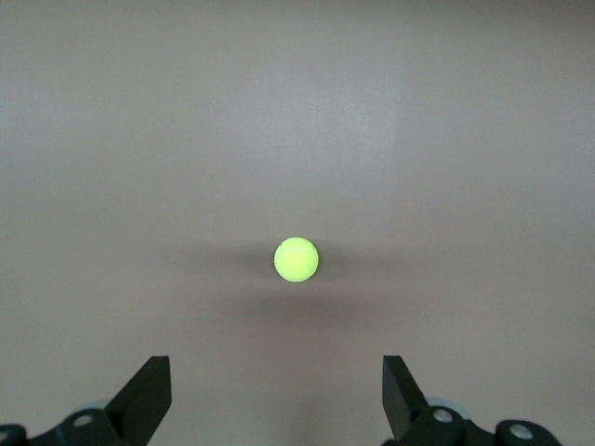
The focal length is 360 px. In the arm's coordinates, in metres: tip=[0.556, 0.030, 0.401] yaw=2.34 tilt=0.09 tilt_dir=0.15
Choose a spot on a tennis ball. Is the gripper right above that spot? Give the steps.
Tennis ball: at (296, 255)
Where the gripper would land: (307, 225)
Gap right in the picture ≈ -0.011 m
Gap up in the picture ≈ -0.020 m
Picture right, in the arm's axes = (cos(yaw), sin(yaw)) = (cos(2.34), sin(2.34)) = (-0.696, 0.718)
Picture up, in the arm's axes = (-sin(yaw), cos(yaw)) = (-0.718, -0.696)
Move = gap right × picture right + gap up × picture up = -0.011 × (-0.696, 0.718) + (-0.020) × (-0.718, -0.696) = (0.022, 0.006) m
Goal = tip + move = (0.556, 0.030) + (0.022, 0.006) = (0.578, 0.036) m
Distance to move = √(0.022² + 0.006²) = 0.023 m
Lined up (within 0.02 m)? 0.023 ≥ 0.02, so no
